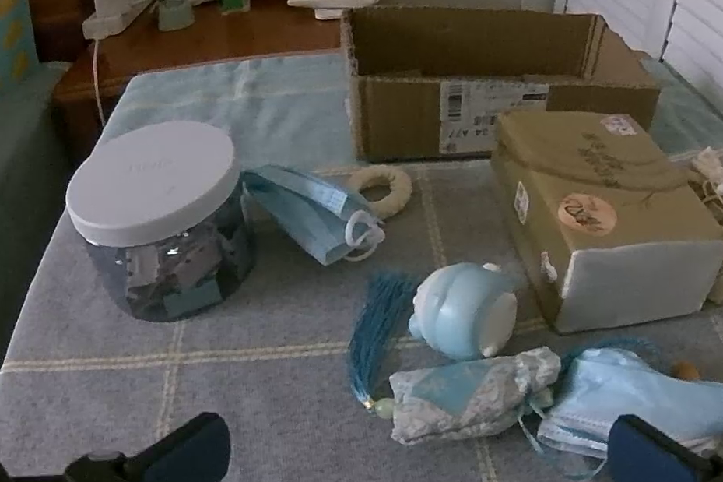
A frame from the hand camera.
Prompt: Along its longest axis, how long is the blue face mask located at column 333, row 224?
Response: 7.7 cm.

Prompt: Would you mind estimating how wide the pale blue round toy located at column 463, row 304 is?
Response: 4.7 cm.

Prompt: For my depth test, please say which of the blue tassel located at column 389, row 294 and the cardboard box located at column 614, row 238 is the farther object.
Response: The blue tassel.

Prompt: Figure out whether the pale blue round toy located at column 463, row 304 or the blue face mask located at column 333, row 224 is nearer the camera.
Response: The pale blue round toy.

